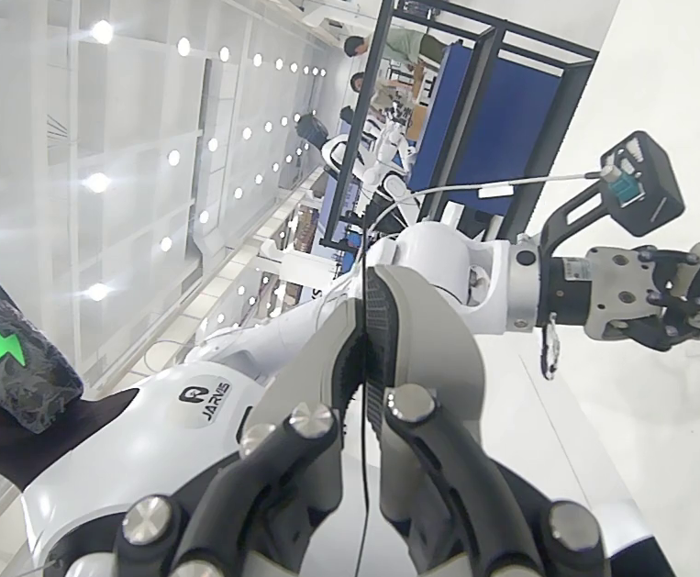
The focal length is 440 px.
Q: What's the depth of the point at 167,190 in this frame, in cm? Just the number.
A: 516
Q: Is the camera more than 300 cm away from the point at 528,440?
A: no
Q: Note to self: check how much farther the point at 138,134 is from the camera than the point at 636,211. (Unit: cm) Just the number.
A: 418
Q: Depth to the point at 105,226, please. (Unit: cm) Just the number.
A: 431
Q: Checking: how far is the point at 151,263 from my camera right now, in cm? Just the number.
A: 519
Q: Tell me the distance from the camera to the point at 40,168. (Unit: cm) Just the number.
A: 344
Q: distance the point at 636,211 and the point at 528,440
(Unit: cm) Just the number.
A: 184
